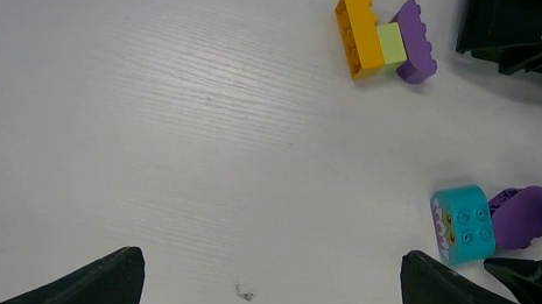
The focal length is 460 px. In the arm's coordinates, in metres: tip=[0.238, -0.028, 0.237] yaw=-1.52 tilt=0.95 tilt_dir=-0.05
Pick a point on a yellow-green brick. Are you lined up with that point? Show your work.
Yellow-green brick: pixel (389, 35)
Spot straight below the gripper: (240, 243)
Error right in the image ~ 0.115 m
Error up in the image ~ 0.165 m
Image right, in the arm's axes = (cos(yaw), sin(yaw)) = (cos(-1.52), sin(-1.52)) = (0.051, -0.999)
Image up, in the arm's axes = (-sin(yaw), cos(yaw)) = (0.999, 0.051)
Move = error right * image right + error up * image up = 0.115 * (0.051, -0.999) + 0.165 * (0.999, 0.051) = (0.171, -0.106) m
New position = tip + move = (0.238, -0.028) + (0.171, -0.106) = (0.409, -0.134) m
Length of the move = sqrt(0.171**2 + (-0.106)**2) = 0.201 m
Lined up (within 0.02 m)? 0.201 >= 0.02, so no
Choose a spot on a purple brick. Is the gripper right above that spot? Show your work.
Purple brick: pixel (421, 65)
Spot straight below the gripper: (240, 243)
Error right in the image ~ 0.141 m
Error up in the image ~ 0.142 m
Image right, in the arm's axes = (cos(yaw), sin(yaw)) = (cos(-1.52), sin(-1.52)) = (0.051, -0.999)
Image up, in the arm's axes = (-sin(yaw), cos(yaw)) = (0.999, 0.051)
Move = error right * image right + error up * image up = 0.141 * (0.051, -0.999) + 0.142 * (0.999, 0.051) = (0.149, -0.134) m
New position = tip + move = (0.238, -0.028) + (0.149, -0.134) = (0.387, -0.162) m
Length of the move = sqrt(0.149**2 + (-0.134)**2) = 0.200 m
Lined up (within 0.02 m)? 0.200 >= 0.02, so no
